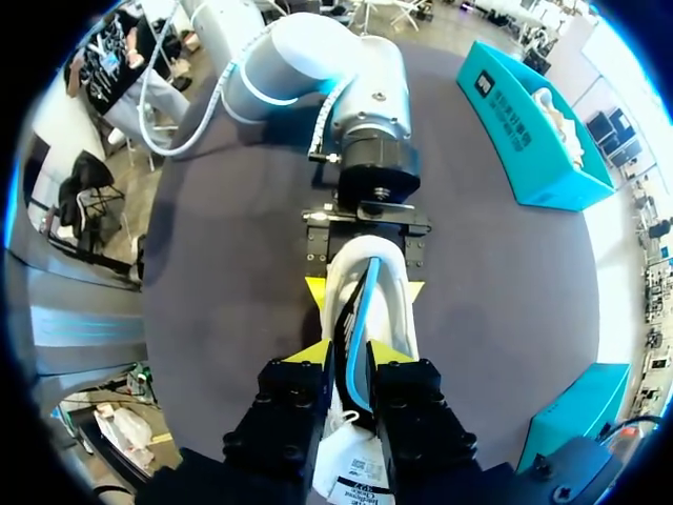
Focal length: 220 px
how far between the spot at 278,271 and the spot at 372,362
In inches, please. Format: JSON Answer: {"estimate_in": 7.5}
Depth check: is the spot at 387,112 in front of the spot at 310,411 from the camera's point of view? Format: JSON Answer: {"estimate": false}
Which of the spot at 372,362 and the spot at 298,321 is at the front, depth-wise? Format: JSON Answer: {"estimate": "spot at 372,362"}
Please tell me the depth of the spot at 278,271 as seen from the camera. In inches, please. Format: JSON Answer: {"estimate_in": 10.1}
